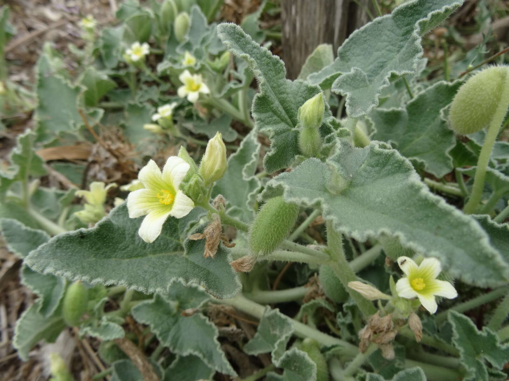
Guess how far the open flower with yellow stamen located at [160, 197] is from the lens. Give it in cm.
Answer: Maybe 20.7cm.
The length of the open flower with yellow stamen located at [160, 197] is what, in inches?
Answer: I'd guess 1.2in.
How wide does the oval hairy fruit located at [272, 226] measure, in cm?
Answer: About 1.3cm across.
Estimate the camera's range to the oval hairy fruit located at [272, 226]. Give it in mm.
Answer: Looks like 197mm.
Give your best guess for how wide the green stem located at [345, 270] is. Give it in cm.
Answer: It's about 0.7cm across.
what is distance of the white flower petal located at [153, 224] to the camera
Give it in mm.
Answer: 193mm, roughly.
